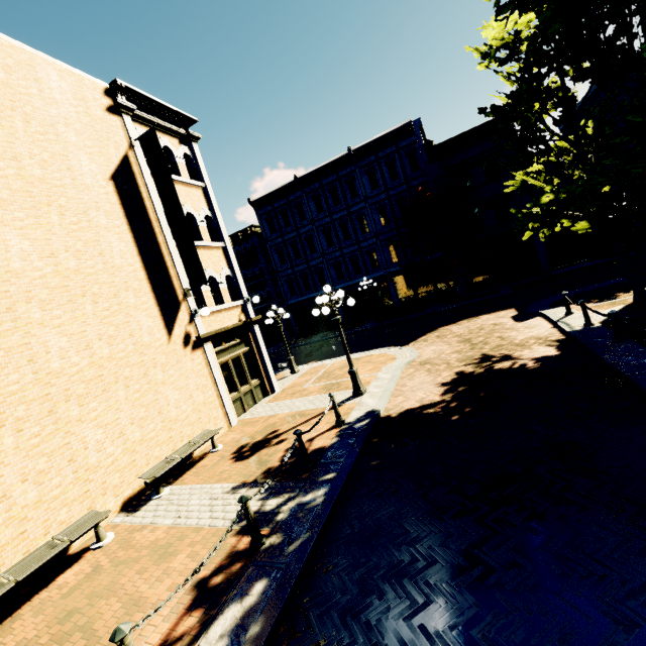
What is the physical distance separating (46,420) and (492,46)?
16.3 m

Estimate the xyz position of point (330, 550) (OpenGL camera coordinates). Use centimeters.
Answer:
(11, -334, -474)

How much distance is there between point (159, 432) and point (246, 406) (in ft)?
13.0

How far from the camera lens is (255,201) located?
2925 cm

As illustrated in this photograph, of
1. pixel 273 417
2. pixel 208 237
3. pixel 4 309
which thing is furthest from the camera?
pixel 208 237

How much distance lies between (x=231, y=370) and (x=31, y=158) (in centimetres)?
820

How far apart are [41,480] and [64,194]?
6.77 m

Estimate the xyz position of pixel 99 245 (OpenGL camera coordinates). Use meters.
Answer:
(-6.05, 2.09, -8.74)

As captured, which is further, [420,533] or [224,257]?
[224,257]

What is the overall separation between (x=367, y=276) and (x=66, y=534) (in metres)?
24.1

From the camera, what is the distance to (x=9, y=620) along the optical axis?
5254mm

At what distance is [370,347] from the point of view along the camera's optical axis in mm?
17750

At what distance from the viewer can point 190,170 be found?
1308 centimetres

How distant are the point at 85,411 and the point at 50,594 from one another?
3.36 meters

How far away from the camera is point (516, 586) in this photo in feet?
11.4

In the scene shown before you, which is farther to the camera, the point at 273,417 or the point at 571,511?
the point at 273,417

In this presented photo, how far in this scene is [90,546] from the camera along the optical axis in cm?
652

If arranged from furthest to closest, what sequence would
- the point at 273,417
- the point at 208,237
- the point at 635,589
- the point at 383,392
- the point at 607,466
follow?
1. the point at 208,237
2. the point at 273,417
3. the point at 383,392
4. the point at 607,466
5. the point at 635,589

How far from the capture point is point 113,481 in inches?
302

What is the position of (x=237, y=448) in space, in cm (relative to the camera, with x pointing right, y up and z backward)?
(-245, -361, -929)

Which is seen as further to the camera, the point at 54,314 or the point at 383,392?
the point at 383,392

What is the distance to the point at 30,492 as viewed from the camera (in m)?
6.34

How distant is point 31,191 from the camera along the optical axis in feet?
25.0
